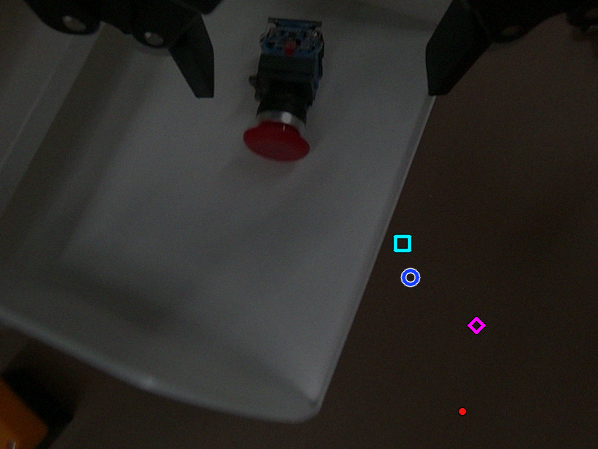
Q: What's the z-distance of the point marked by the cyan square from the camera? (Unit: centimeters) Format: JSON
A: {"result_cm": 36.4}
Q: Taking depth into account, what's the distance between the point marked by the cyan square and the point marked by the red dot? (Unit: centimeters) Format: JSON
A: {"result_cm": 16.3}
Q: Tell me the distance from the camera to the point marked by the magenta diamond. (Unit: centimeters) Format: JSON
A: {"result_cm": 34.4}
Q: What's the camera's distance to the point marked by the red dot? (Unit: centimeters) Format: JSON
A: {"result_cm": 33.0}
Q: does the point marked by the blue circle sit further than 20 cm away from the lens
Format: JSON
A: {"result": true}
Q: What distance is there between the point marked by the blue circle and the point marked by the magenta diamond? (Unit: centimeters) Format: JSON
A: {"result_cm": 7.5}
